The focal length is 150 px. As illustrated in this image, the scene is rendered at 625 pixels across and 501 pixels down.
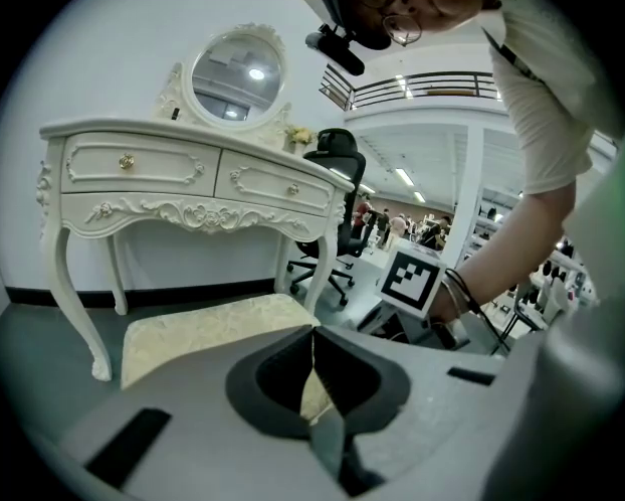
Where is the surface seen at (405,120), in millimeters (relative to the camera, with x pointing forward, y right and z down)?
(1744, 1499, -2116)

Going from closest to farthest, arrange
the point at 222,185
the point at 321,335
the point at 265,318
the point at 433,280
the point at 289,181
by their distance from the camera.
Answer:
the point at 321,335
the point at 433,280
the point at 265,318
the point at 222,185
the point at 289,181

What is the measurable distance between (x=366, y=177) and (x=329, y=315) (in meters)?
4.841

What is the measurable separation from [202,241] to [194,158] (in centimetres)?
54.1

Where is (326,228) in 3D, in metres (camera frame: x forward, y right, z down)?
(0.593, 0.054, -0.086)

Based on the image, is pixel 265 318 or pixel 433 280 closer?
pixel 433 280

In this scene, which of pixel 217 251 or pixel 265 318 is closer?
pixel 265 318

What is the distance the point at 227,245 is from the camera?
2.532 ft

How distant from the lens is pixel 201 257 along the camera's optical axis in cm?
69.8

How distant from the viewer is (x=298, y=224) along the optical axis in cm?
47.9

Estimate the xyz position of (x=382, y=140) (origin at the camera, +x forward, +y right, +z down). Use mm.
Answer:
(2783, 1576, -2503)

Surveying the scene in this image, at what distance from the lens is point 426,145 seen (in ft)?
7.335

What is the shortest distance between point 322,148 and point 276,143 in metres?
0.295

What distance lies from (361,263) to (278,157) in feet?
7.242

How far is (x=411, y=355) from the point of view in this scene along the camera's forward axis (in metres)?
0.058

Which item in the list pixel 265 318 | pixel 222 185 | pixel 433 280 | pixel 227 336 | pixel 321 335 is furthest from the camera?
pixel 222 185

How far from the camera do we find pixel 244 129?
567 millimetres

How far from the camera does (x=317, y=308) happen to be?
3.263 feet

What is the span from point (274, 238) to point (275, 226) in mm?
516

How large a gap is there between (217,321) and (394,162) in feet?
16.081

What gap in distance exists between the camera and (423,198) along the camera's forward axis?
433.7cm

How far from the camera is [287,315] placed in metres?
0.287
